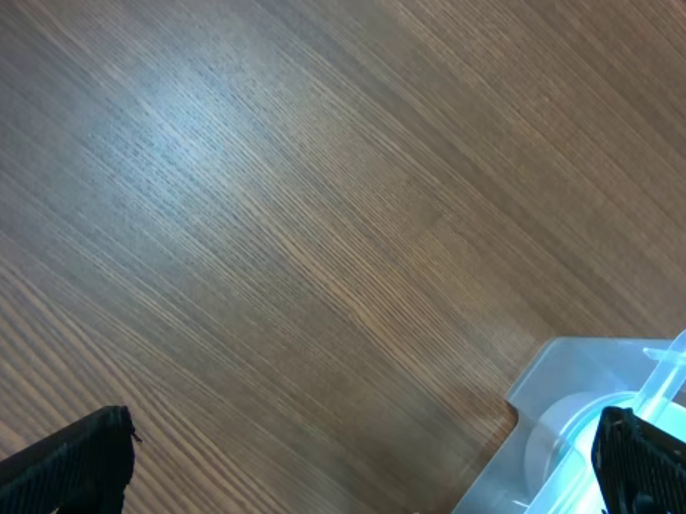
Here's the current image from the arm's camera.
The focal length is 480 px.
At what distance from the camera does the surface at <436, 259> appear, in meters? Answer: Around 0.346 meters
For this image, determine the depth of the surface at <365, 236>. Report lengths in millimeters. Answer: Around 339 millimeters
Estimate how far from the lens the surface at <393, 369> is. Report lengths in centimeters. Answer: Around 33.8 centimeters
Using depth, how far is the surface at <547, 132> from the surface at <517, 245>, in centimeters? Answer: Around 9.1 centimeters
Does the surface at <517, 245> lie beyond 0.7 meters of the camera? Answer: No
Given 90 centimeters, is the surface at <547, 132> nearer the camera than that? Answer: Yes
